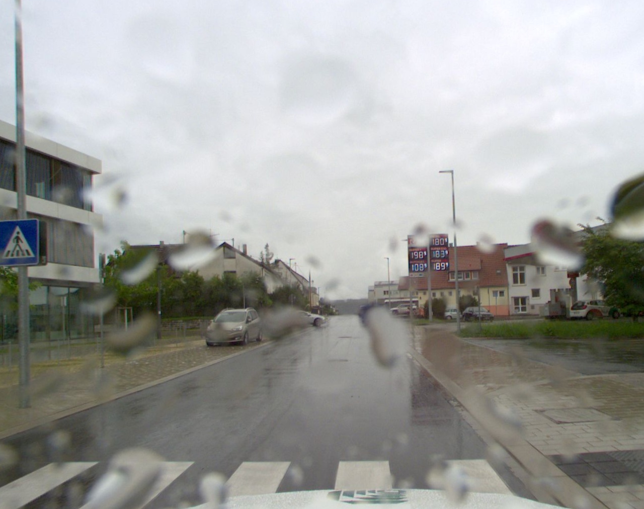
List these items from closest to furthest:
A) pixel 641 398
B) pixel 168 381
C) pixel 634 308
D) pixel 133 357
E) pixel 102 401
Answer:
pixel 641 398, pixel 102 401, pixel 168 381, pixel 133 357, pixel 634 308

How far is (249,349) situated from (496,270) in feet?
169

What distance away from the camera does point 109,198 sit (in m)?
8.95

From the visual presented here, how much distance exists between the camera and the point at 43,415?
24.7 ft

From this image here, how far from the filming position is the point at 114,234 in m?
9.07

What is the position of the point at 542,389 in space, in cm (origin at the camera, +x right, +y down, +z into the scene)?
(380, 228, 790)

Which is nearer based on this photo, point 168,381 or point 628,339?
point 168,381

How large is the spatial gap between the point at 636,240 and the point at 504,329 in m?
7.81

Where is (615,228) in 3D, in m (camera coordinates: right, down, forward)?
(14.51, -1.26, 23.22)

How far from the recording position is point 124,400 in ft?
28.9

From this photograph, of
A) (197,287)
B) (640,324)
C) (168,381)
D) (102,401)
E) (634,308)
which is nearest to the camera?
(102,401)

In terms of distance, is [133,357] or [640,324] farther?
[640,324]

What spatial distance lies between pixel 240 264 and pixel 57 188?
51970mm

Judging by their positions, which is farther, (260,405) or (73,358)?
(73,358)

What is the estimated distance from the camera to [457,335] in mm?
22983

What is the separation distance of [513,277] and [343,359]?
5254 cm

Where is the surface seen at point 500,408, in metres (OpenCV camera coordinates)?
(2.62, 2.23, 6.76)

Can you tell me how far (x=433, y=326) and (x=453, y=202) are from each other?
1231 centimetres

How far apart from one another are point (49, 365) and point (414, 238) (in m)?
31.0

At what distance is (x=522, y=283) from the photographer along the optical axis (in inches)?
2398

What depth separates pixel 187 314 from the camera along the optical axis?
5598 cm

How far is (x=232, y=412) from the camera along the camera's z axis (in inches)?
288

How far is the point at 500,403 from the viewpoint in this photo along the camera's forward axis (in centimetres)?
716
